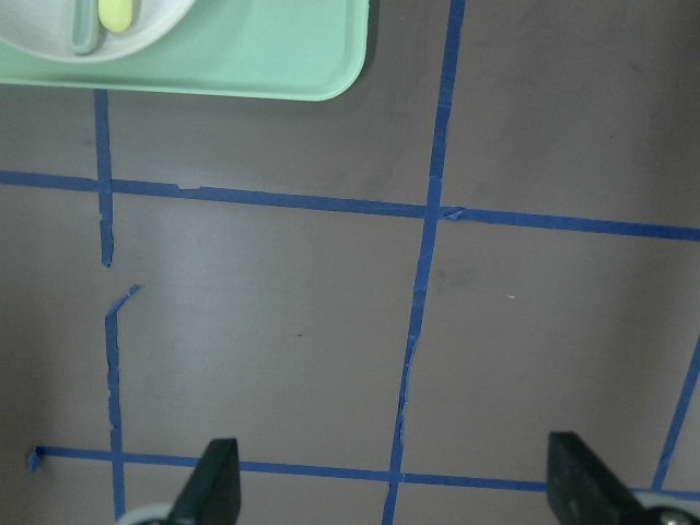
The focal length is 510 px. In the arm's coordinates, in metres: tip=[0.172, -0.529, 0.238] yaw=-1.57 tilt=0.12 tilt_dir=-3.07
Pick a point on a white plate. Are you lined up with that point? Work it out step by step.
White plate: pixel (35, 26)
Going straight down, the gripper lands at: (367, 270)
Error right in the image ≈ -0.223 m
Error up in the image ≈ 0.178 m
Image right, in the arm's axes = (cos(yaw), sin(yaw)) = (cos(-1.57), sin(-1.57)) = (0.001, -1.000)
Image up, in the arm's axes = (-sin(yaw), cos(yaw)) = (1.000, 0.001)
Move = error right · image right + error up · image up = -0.223 · (0.001, -1.000) + 0.178 · (1.000, 0.001) = (0.178, 0.223) m
Target = tip + move = (0.172, -0.529) + (0.178, 0.223) = (0.350, -0.306) m
Length of the move = √(0.178² + 0.223²) = 0.285 m
Lined up (within 0.02 m)? 0.285 ≥ 0.02, so no
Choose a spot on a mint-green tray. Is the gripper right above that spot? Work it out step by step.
Mint-green tray: pixel (298, 49)
Going straight down, the gripper lands at: (367, 270)
Error right in the image ≈ -0.046 m
Error up in the image ≈ 0.159 m
Image right, in the arm's axes = (cos(yaw), sin(yaw)) = (cos(-1.57), sin(-1.57)) = (0.001, -1.000)
Image up, in the arm's axes = (-sin(yaw), cos(yaw)) = (1.000, 0.001)
Move = error right · image right + error up · image up = -0.046 · (0.001, -1.000) + 0.159 · (1.000, 0.001) = (0.159, 0.046) m
Target = tip + move = (0.172, -0.529) + (0.159, 0.046) = (0.331, -0.483) m
Length of the move = √(0.159² + 0.046²) = 0.166 m
Lined up (within 0.02 m)? 0.166 ≥ 0.02, so no
